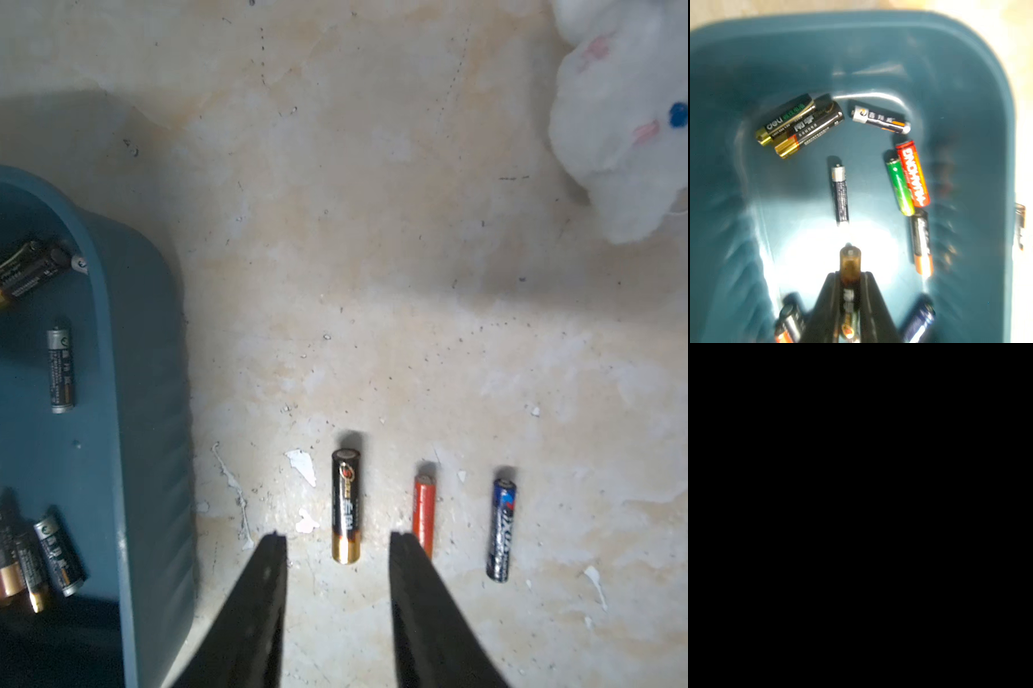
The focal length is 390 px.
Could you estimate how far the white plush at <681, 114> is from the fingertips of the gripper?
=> 16.3 centimeters.
